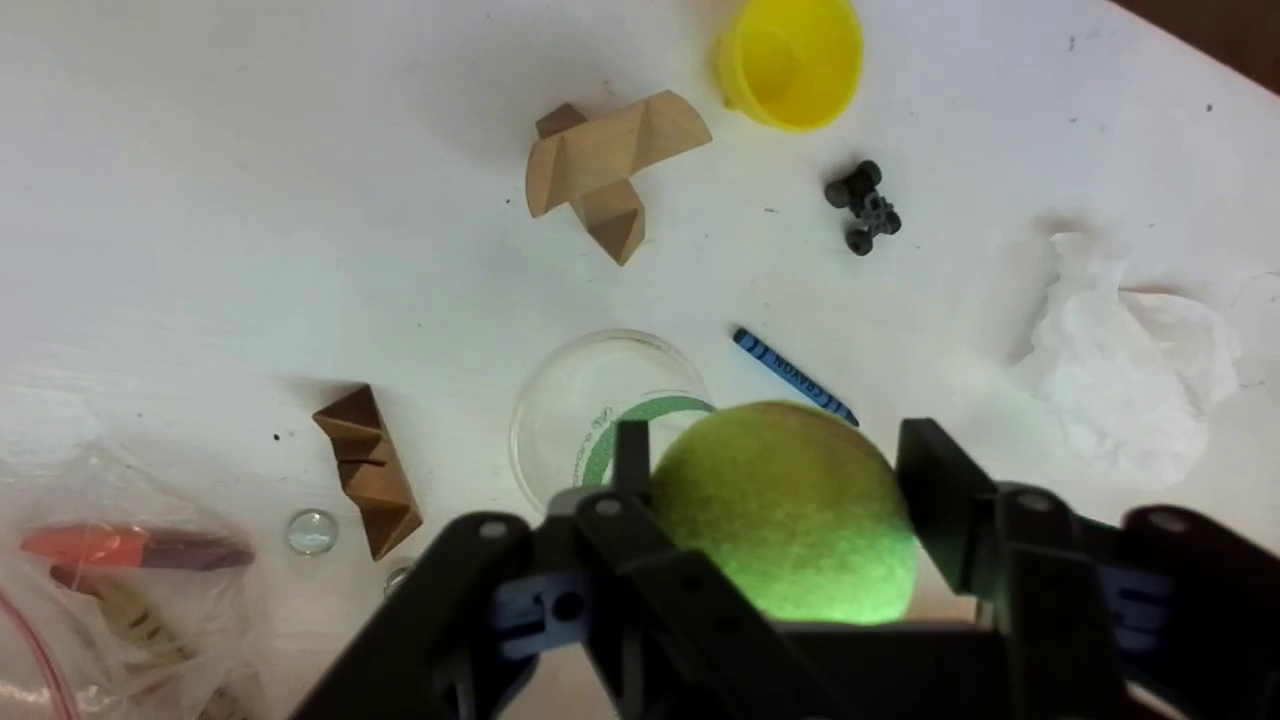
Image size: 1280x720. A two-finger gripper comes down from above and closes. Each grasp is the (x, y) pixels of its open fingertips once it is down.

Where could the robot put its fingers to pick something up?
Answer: [[821, 236], [894, 184]]

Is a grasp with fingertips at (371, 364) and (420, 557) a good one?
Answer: No

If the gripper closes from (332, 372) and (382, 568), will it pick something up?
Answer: Yes

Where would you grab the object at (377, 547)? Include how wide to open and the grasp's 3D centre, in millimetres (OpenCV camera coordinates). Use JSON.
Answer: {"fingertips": [[316, 489], [427, 448]], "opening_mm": 44, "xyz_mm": [-107, 41, 290]}

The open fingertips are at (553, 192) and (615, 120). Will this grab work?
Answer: No

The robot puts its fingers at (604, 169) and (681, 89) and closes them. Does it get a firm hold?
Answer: No

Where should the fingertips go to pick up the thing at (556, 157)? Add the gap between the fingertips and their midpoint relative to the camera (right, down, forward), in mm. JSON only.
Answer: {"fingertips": [[498, 146], [694, 154]], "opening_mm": 80, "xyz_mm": [-17, -84, 288]}

